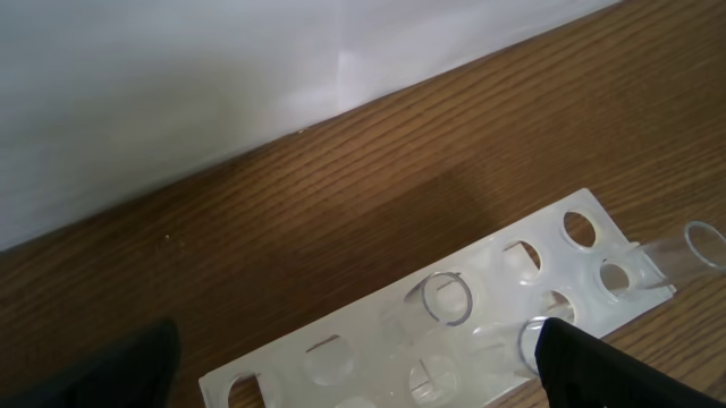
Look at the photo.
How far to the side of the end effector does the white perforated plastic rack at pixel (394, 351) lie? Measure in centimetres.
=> right 1.4cm
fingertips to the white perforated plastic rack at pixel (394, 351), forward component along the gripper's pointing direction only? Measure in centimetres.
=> 3.1cm
